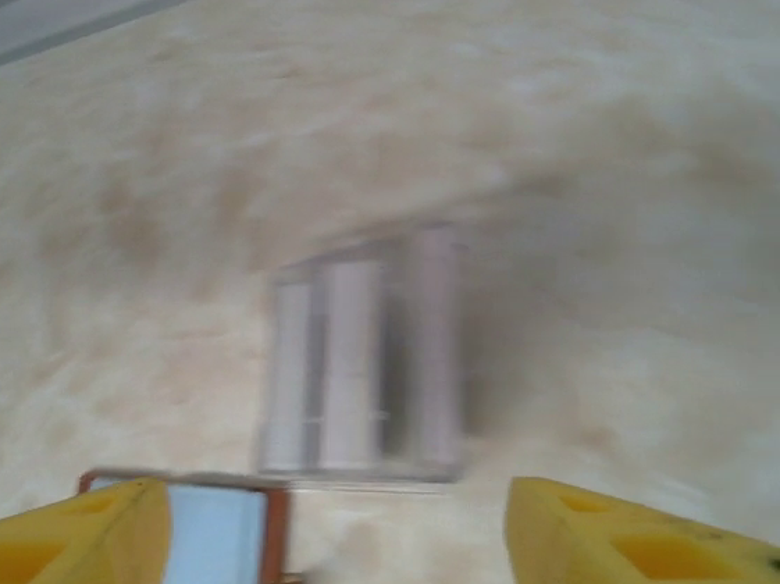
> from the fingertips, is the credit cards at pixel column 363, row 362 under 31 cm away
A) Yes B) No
A)
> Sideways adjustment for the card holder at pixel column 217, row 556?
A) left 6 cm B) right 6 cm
A)
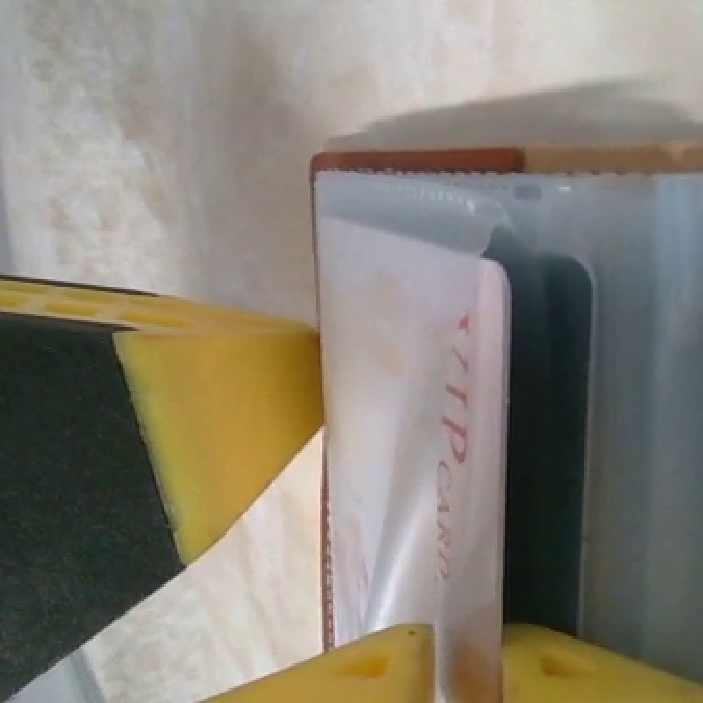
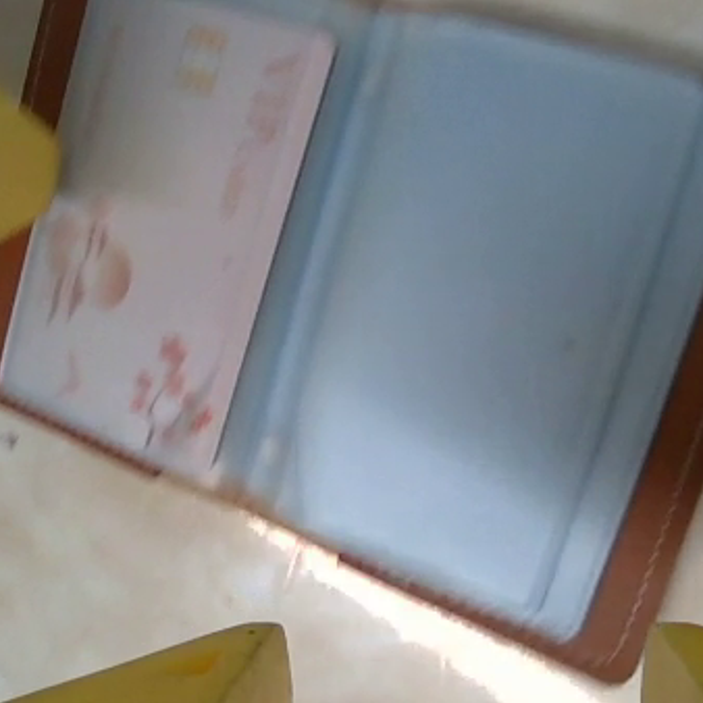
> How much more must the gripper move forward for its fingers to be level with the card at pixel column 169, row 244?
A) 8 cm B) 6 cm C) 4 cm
A)
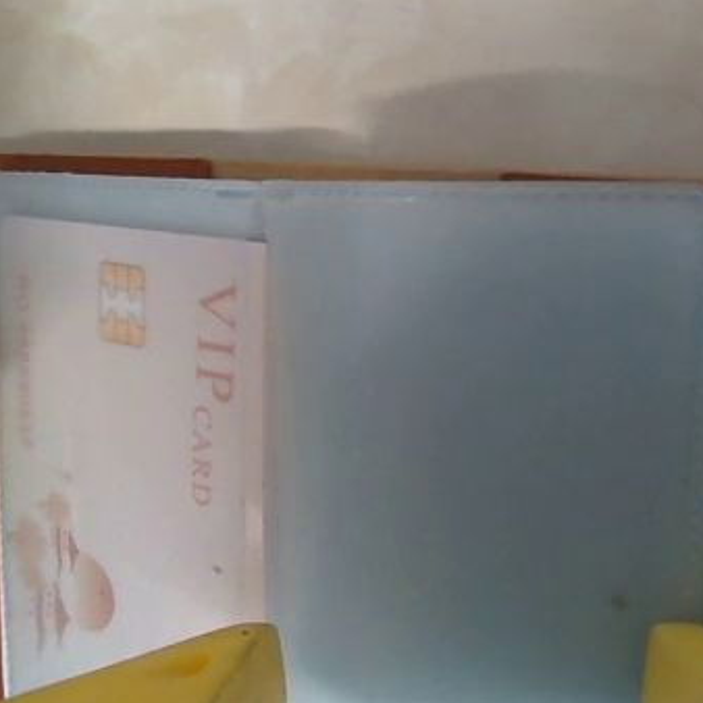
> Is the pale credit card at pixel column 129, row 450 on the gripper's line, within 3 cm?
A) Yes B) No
B)
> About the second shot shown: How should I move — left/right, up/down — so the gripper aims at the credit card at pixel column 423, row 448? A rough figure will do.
Left 1 cm; up 2 cm.
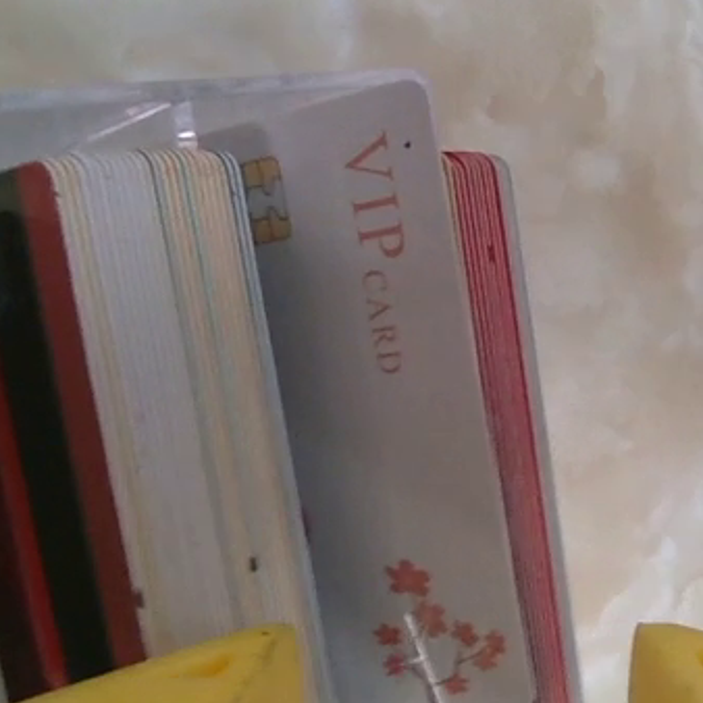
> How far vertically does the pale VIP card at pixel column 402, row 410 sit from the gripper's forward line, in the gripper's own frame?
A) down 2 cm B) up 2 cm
B)
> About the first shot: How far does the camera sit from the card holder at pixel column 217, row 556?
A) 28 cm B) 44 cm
A)
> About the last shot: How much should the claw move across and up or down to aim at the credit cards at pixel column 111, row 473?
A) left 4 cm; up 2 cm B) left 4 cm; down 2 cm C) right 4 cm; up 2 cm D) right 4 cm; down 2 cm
A)
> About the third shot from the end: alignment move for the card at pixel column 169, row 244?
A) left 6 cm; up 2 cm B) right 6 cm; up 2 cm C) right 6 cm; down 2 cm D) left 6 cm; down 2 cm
A)
